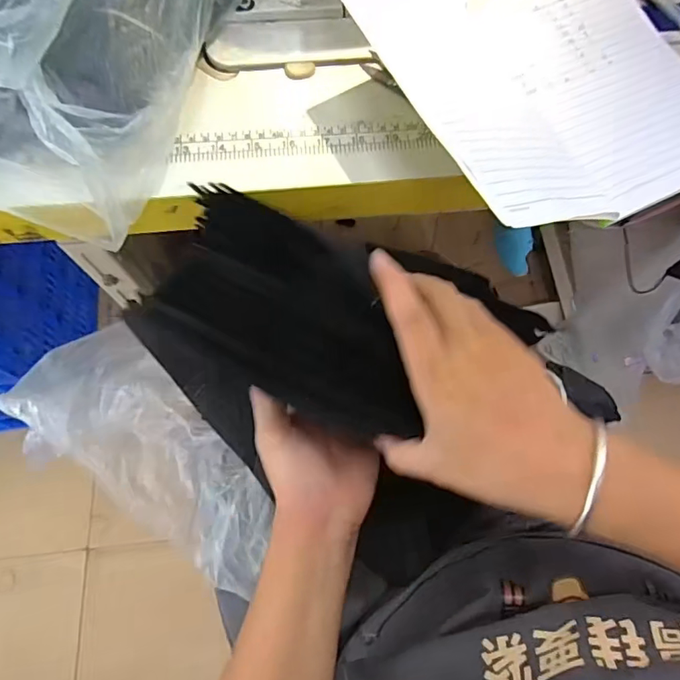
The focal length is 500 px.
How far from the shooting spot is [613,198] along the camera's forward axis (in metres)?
0.328

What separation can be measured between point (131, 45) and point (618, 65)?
35.0 cm

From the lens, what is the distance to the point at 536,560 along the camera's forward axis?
31.8cm

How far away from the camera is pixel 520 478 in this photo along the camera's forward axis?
229 mm

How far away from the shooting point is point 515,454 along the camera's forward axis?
0.747 feet

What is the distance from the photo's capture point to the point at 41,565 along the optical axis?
95.7cm

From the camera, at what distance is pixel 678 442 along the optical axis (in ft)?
3.492

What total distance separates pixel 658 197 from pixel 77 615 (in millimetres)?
1093

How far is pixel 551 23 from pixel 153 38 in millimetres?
302

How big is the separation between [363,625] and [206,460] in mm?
173

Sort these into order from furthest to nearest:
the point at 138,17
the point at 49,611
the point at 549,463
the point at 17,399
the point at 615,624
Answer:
the point at 49,611, the point at 17,399, the point at 138,17, the point at 615,624, the point at 549,463

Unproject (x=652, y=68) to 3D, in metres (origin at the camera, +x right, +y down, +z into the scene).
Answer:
(0.243, -0.210, 0.371)

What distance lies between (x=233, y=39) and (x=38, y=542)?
3.176ft

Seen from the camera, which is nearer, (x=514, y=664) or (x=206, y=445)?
(x=514, y=664)

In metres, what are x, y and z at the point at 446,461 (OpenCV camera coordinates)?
(0.055, 0.063, 0.251)

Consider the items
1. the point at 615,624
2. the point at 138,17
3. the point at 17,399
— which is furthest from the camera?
the point at 17,399

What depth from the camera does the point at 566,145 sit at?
0.351 metres

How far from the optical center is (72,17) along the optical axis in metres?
0.316

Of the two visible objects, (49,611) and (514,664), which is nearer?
(514,664)

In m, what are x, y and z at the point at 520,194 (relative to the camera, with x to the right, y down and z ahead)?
(0.102, -0.082, 0.276)

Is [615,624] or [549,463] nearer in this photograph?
[549,463]

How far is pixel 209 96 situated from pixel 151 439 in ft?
0.872

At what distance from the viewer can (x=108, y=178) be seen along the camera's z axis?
1.032 feet
